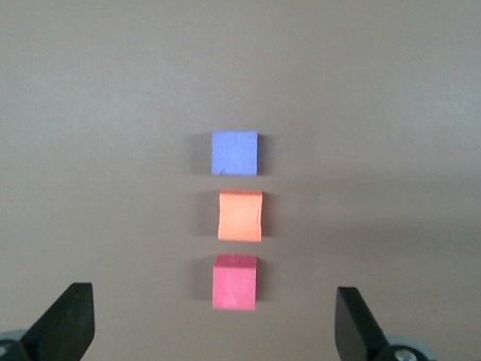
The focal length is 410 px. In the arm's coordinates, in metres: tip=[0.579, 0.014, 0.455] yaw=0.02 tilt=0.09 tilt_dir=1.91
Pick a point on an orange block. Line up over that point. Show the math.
Orange block: at (239, 205)
Spot straight below the gripper: (243, 199)
Error right in the picture ≈ -0.005 m
Error up in the picture ≈ -0.009 m
Picture right, in the arm's axes = (cos(yaw), sin(yaw)) = (cos(0.02), sin(0.02)) = (1.000, 0.020)
Picture up, in the arm's axes = (-sin(yaw), cos(yaw)) = (-0.020, 1.000)
Move = error right * picture right + error up * picture up = -0.005 * (1.000, 0.020) + (-0.009) * (-0.020, 1.000) = (-0.005, -0.009) m
Goal = tip + move = (0.579, 0.014) + (-0.005, -0.009) = (0.574, 0.005) m
Distance to move = sqrt((-0.005)^2 + (-0.009)^2) = 0.010 m
Lined up to begin with (within 0.02 m)? 0.010 < 0.02, so yes
